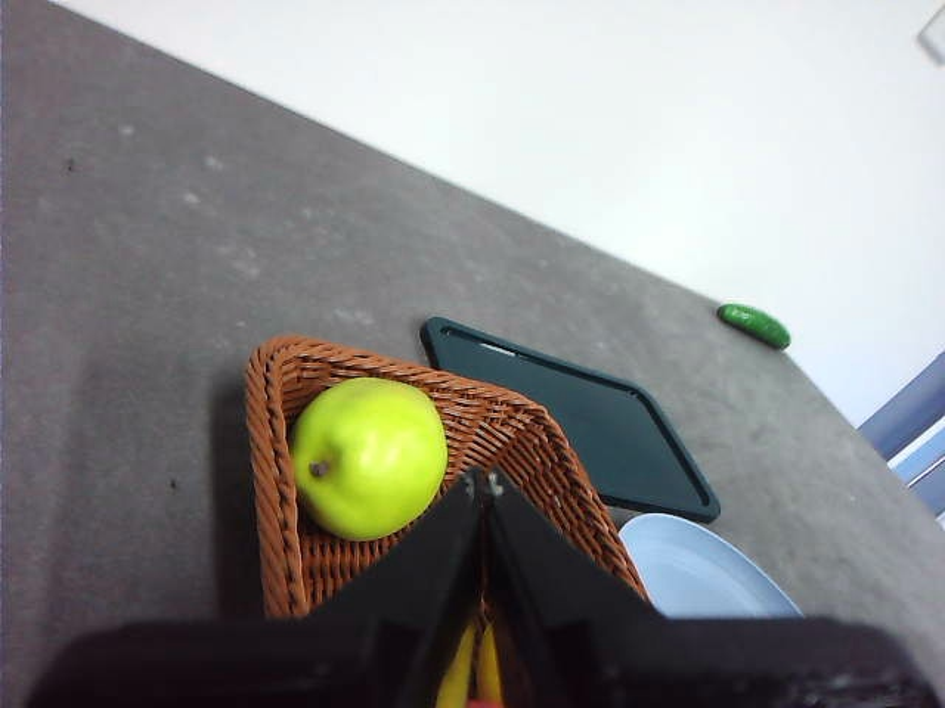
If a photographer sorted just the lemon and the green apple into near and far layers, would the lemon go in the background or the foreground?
the foreground

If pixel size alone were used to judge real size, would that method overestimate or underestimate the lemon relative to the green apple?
overestimate

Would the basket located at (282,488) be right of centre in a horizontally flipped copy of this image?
yes

